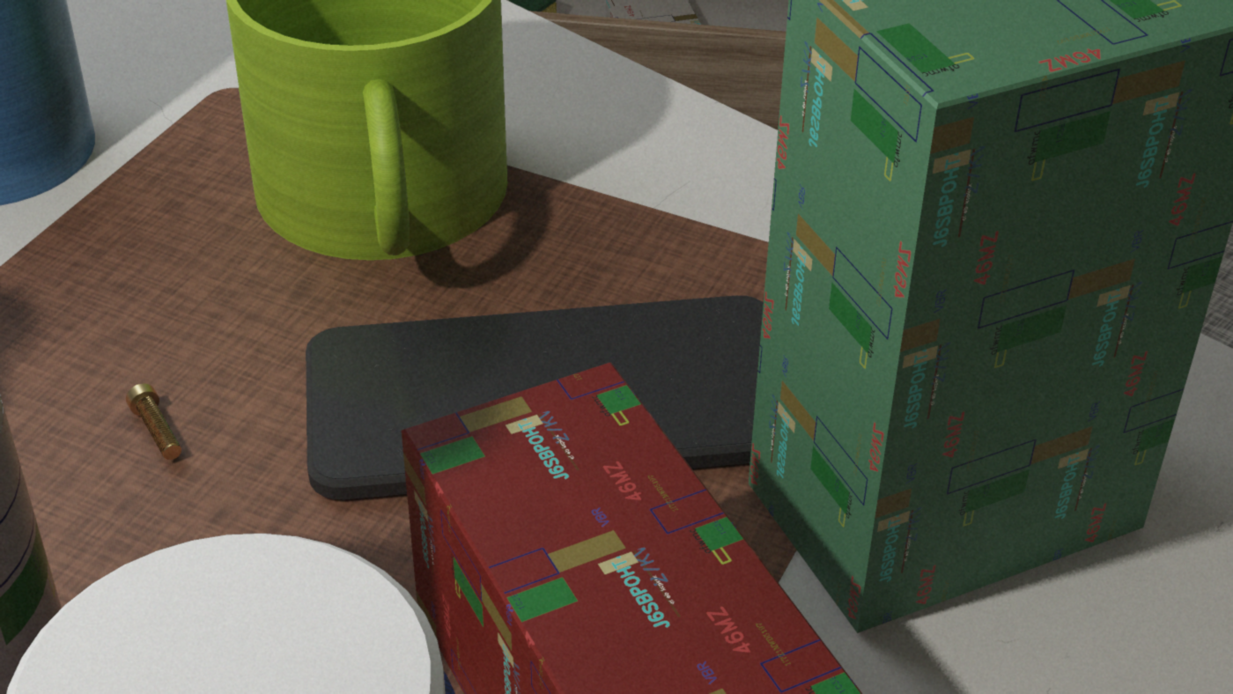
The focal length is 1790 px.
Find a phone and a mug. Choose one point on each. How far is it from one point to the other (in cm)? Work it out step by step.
Phone: at (519, 351), depth ~ 56.6 cm
Mug: at (379, 97), depth ~ 55.7 cm
Offset across the image ~ 9.0 cm
Depth offset = 56.6 - 55.7 = 0.9 cm
Straight-line distance = sqrt(offset across the image**2 + depth offset**2) = sqrt(9.0**2 + 0.9**2) = 9.0 cm
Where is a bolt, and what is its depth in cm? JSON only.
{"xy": [153, 418], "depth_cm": 54.3}
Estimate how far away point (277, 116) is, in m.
0.586
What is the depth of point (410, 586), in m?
0.502
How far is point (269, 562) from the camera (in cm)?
31.2
